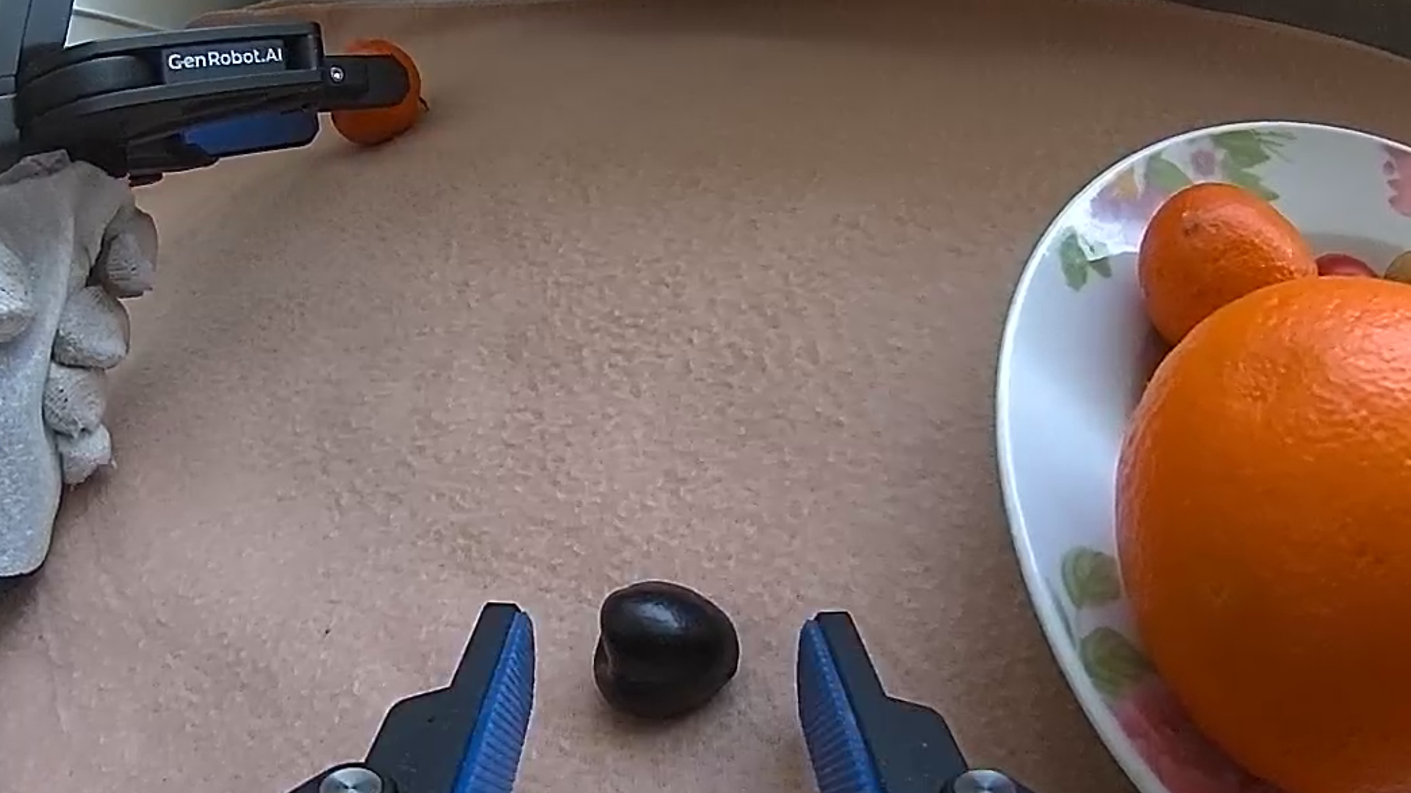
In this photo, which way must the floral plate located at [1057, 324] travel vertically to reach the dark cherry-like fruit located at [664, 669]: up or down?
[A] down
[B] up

A

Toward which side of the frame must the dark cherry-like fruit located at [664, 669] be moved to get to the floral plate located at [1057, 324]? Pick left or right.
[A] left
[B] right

B

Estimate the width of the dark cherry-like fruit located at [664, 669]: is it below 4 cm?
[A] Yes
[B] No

A

